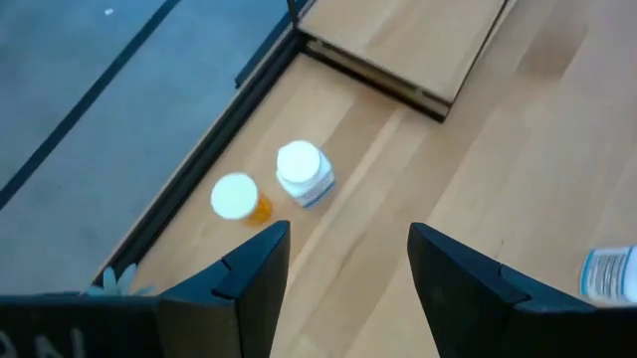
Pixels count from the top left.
Operator: Is the white cap at pixel (235,190) more than 6 centimetres in width?
Robot: no
Operator: Say how far the white bottle at pixel (304,165) is from the white cap at pixel (235,190). Report lengths in centimetres. Leave out the unit.
Robot: 7.1
